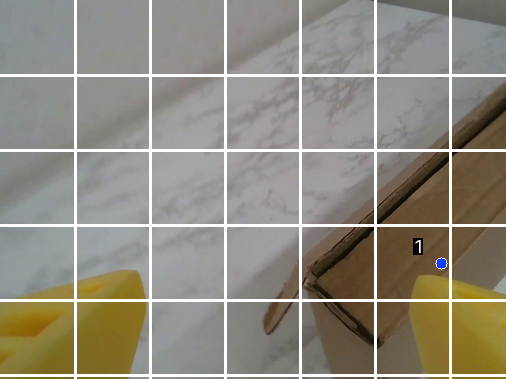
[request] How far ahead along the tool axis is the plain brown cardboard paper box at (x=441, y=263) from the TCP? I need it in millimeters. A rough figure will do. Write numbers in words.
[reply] eighty millimetres
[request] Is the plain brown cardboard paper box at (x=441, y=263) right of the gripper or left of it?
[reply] right
